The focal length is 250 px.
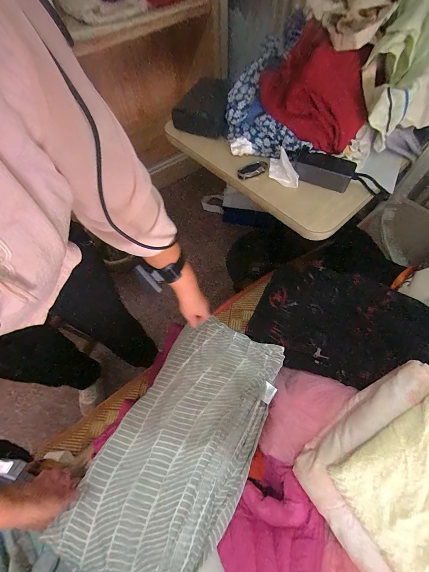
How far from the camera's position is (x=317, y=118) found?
59.7 cm

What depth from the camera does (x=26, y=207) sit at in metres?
0.232

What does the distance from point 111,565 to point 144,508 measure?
93mm

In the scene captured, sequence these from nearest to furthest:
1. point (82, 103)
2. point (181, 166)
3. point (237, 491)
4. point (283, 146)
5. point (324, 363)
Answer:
point (82, 103)
point (237, 491)
point (324, 363)
point (283, 146)
point (181, 166)

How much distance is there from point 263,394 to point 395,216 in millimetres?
648

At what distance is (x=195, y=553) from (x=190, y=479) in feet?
0.360

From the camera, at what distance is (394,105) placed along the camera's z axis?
0.529 m

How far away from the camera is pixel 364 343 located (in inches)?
20.37

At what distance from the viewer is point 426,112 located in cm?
56.0

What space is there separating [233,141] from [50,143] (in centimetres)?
53.9

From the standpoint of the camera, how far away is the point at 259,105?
2.043 ft

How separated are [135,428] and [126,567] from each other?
0.216 meters

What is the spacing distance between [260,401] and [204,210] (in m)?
0.597

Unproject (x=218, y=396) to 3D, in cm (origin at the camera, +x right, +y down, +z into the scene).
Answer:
(1.0, 24.9, 57.3)

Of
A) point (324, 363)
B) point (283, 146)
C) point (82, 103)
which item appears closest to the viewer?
point (82, 103)

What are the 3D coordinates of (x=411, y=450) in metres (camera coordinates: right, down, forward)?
(0.289, 0.242, 0.373)

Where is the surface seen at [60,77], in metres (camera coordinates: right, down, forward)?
(-0.125, -0.169, 0.206)

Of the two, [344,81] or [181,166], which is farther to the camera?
[181,166]

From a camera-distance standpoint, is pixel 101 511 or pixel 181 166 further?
pixel 181 166

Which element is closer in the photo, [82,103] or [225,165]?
[82,103]

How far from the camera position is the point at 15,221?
23.2 centimetres

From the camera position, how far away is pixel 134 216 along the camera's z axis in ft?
1.204

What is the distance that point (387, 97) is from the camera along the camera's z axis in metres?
0.523
